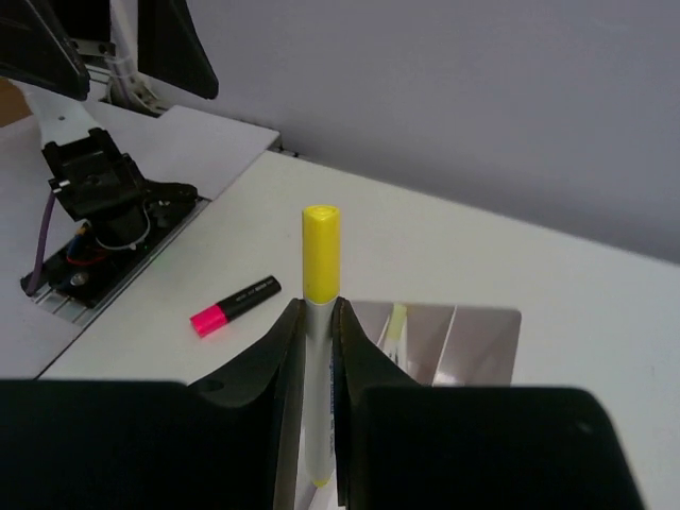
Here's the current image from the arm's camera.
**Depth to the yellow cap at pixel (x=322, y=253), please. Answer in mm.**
130 mm.

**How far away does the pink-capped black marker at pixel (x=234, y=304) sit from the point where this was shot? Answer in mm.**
460 mm.

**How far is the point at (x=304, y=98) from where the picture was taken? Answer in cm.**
64.0 cm.

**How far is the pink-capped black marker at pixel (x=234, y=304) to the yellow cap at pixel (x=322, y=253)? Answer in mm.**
352 mm.

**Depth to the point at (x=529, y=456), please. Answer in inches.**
1.2 in.

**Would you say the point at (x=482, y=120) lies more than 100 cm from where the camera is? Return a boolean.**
False

